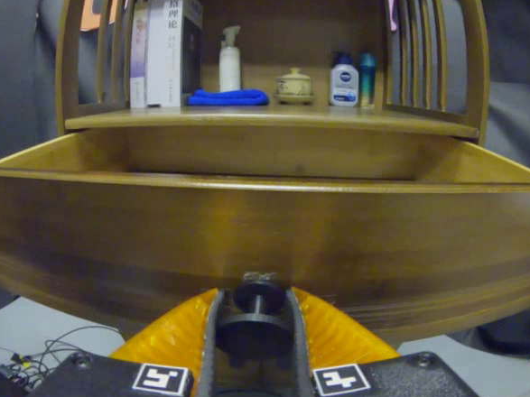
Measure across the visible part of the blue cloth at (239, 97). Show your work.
True size ~ 13.9 cm
Edges: (188, 97), (268, 97)
Size in pixels = 268 - 188 = 80 px
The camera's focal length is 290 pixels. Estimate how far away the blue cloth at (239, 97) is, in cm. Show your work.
Depth = focal length * true size / size in pixels = 290 * 13.9 / 80 = 50.4 cm
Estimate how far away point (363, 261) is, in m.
0.137
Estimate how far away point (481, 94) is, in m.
0.266
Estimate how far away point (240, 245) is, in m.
0.136
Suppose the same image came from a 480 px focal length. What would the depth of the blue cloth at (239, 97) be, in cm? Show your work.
Depth = focal length * true size / size in pixels = 480 * 13.9 / 80 = 83.4 cm
